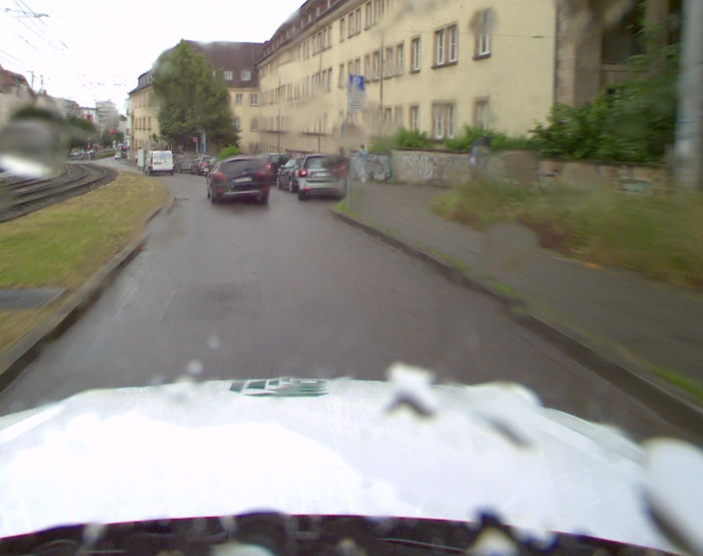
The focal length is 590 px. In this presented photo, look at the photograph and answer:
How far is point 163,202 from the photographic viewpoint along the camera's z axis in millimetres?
16635

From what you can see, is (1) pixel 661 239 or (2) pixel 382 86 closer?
(1) pixel 661 239

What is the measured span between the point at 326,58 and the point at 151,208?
134 ft

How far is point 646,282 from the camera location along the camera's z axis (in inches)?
250

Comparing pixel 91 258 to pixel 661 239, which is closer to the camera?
pixel 661 239

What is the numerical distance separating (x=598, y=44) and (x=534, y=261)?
660 inches

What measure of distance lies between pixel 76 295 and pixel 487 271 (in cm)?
436

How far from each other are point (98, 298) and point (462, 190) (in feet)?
27.0

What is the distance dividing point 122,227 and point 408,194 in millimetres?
10152

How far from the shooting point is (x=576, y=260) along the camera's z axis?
24.7ft

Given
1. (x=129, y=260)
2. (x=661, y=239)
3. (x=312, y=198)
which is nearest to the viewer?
(x=661, y=239)

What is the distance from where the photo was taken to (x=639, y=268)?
708cm

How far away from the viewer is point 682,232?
6.68 meters

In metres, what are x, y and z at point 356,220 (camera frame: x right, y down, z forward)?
(0.06, -1.18, 12.23)

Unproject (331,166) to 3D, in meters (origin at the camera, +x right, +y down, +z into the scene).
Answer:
(-0.69, -3.60, 19.13)

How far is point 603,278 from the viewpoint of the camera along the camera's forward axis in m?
6.62

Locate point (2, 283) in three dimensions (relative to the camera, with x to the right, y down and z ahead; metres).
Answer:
(-3.79, 0.08, 6.12)

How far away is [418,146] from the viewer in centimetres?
2404

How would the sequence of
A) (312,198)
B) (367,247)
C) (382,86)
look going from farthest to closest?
(382,86) → (312,198) → (367,247)

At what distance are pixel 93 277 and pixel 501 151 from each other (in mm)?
16178

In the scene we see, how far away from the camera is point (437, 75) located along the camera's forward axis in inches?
1205

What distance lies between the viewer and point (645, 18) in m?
14.9

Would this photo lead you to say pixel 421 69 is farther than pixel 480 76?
Yes
